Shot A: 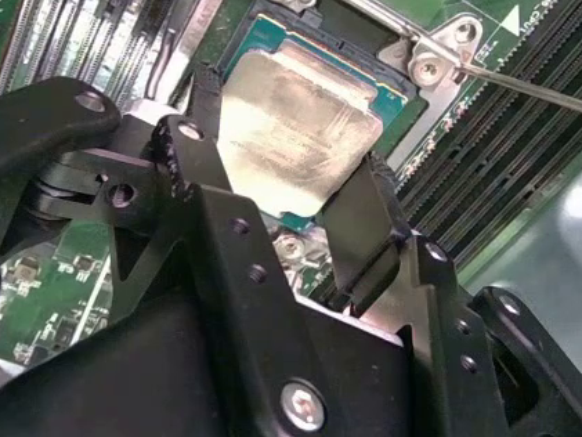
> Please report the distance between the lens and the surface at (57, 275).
about 7.4 inches
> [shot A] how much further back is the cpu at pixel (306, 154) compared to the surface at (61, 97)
about 2.0 inches
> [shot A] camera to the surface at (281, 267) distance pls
about 3.3 inches
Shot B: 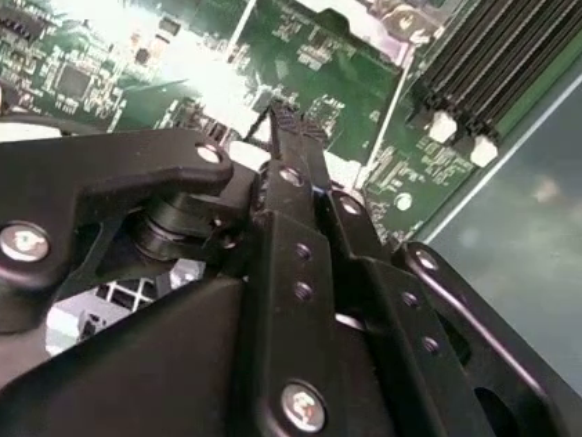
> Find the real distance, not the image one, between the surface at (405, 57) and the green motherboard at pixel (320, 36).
about 1.3 inches
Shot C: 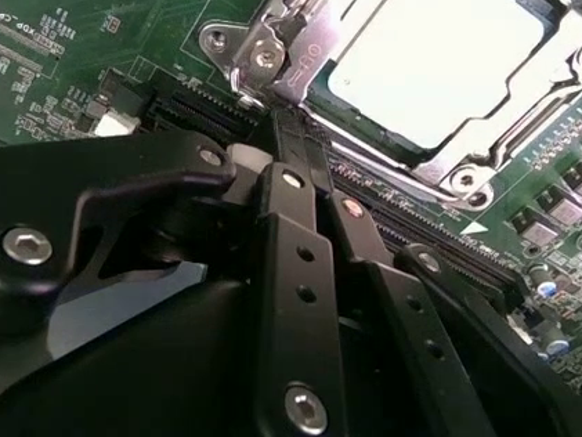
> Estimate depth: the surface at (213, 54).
about 5.6 inches
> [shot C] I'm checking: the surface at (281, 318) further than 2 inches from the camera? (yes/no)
yes
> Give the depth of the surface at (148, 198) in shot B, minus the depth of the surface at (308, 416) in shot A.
1.6 inches
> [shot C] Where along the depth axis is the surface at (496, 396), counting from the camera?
about 4.0 inches
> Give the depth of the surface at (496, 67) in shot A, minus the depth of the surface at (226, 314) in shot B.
2.9 inches
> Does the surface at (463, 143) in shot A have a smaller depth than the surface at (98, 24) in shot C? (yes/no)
no
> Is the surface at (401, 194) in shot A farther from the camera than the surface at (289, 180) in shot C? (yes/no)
yes
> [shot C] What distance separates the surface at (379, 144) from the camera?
about 6.3 inches
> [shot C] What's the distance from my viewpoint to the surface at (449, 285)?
about 4.6 inches
